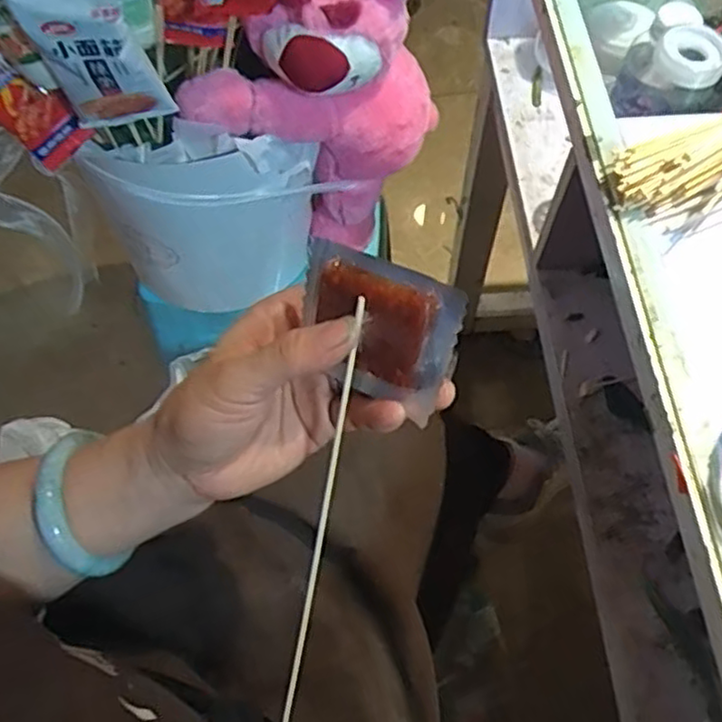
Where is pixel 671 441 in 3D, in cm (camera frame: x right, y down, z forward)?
(16.9, 4.4, 37.2)

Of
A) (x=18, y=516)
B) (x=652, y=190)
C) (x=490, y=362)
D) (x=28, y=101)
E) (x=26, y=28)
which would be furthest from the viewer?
(x=490, y=362)

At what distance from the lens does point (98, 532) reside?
343mm

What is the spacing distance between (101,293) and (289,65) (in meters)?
0.854

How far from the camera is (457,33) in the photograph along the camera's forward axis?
4.971ft

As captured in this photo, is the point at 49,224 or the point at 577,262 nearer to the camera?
the point at 577,262

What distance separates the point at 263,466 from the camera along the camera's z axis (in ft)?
1.053

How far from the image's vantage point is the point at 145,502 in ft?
1.075

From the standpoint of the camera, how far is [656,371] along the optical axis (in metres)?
0.385

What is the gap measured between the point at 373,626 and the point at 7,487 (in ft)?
1.004

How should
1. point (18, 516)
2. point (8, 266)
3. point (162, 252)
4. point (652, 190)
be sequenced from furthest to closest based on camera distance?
point (8, 266), point (162, 252), point (652, 190), point (18, 516)

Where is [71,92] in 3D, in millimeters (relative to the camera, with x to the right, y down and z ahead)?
(-212, -198, 515)

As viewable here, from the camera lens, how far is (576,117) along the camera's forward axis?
0.472 metres

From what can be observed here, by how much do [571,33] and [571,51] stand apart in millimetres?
18

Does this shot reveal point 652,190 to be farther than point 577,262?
No

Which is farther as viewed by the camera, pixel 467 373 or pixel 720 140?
pixel 467 373

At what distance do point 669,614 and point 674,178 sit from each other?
0.301 metres

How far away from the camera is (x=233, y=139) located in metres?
0.561

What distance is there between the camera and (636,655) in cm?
47.6

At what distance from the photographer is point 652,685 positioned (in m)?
0.469

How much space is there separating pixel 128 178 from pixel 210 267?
0.137 meters

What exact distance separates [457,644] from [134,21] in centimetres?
89.7

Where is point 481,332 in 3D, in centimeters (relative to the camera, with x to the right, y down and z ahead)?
(21.2, -5.0, 120.5)
